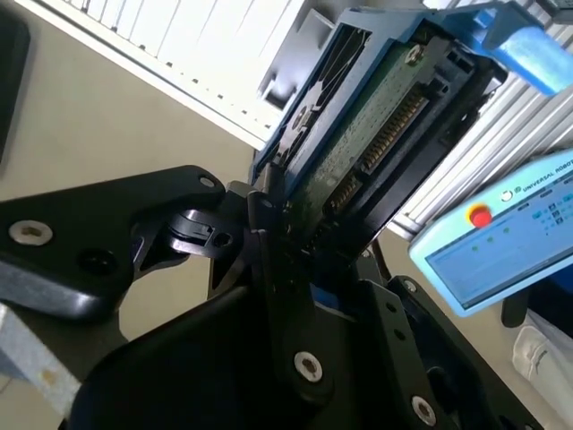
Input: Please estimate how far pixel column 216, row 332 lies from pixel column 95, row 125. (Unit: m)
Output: roughly 1.566 m
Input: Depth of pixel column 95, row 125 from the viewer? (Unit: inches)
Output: roughly 55.2 in
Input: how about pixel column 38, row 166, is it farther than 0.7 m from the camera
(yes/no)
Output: yes
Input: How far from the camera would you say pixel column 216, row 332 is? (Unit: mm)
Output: roughly 74 mm
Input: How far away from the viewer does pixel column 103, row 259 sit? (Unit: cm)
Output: roughly 7.1 cm
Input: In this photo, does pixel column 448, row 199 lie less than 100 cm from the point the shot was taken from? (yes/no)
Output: yes
